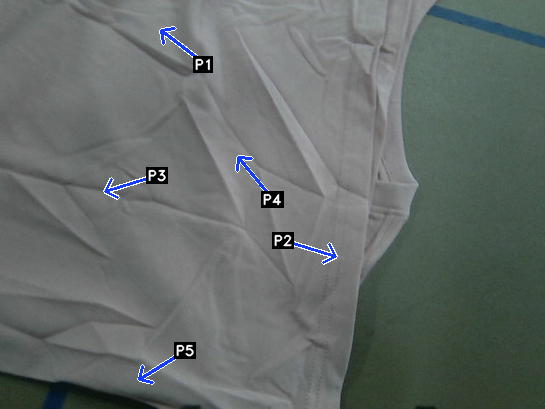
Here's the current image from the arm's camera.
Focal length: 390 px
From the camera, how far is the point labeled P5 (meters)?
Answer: Approximately 0.210 meters.
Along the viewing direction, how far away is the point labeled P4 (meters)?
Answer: It's roughly 0.247 meters from the lens.
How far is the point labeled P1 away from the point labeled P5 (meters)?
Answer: Somewhere around 0.218 meters.
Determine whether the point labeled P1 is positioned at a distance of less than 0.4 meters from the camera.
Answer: Yes
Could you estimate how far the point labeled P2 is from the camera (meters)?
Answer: About 0.235 meters.
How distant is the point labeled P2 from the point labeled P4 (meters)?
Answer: I'd say 0.086 meters.
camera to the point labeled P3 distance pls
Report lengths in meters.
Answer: Approximately 0.235 meters.
